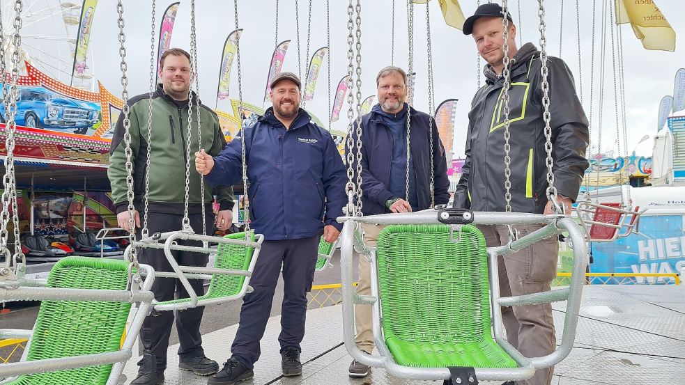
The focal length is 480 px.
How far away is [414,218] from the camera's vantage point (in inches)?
61.8

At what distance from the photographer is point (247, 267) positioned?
264cm

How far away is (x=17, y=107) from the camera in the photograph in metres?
7.95

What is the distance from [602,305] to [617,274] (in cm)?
229

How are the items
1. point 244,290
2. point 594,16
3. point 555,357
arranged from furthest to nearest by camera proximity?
point 594,16 > point 244,290 > point 555,357

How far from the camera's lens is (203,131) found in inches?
121

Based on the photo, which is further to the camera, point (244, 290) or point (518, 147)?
point (244, 290)

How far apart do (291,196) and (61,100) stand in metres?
7.45

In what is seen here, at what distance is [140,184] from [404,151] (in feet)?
5.38

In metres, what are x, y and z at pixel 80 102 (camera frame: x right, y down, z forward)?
(-4.80, -1.65, 8.83)

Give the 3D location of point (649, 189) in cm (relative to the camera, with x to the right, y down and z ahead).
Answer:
(646, -6, 1015)

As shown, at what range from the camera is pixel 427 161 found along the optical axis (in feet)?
10.3

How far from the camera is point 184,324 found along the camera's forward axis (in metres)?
2.95

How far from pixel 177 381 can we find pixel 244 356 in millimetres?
439

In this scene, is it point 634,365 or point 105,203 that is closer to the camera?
point 634,365

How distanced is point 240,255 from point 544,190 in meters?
1.61

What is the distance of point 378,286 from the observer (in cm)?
195

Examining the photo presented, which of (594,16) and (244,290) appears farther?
(594,16)

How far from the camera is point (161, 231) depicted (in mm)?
2865

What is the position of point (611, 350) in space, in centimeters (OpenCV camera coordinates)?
(191, 112, 342)

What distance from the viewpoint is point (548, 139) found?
5.75 feet

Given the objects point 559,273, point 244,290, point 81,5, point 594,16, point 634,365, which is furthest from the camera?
point 81,5

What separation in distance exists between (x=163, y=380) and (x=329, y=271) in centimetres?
1056
